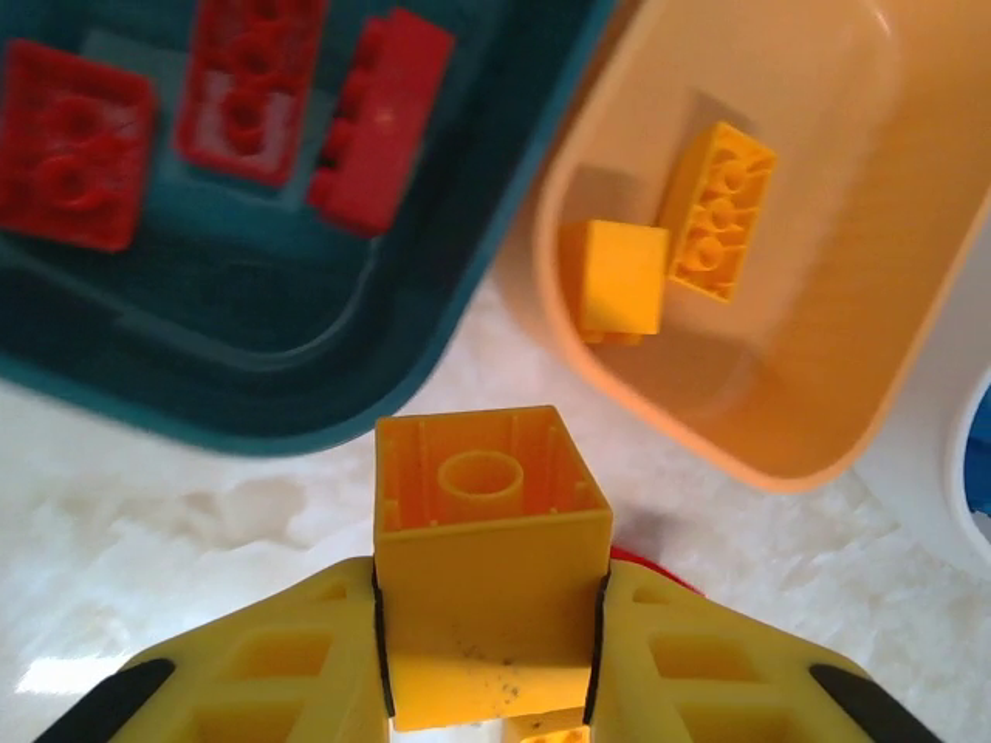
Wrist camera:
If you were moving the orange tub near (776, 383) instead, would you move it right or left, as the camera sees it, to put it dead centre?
left

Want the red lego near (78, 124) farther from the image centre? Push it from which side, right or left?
right

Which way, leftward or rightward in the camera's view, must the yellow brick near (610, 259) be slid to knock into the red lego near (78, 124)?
leftward

